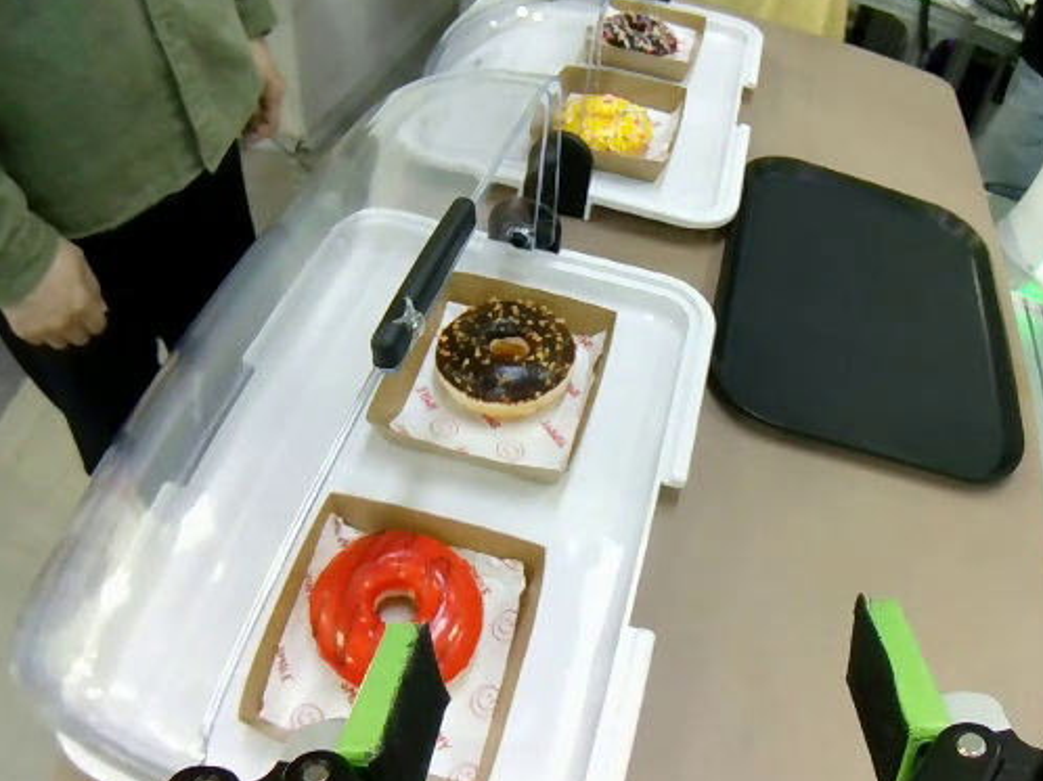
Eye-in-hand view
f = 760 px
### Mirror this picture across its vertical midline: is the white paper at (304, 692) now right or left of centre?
right

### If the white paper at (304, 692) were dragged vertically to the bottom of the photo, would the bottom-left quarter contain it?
yes

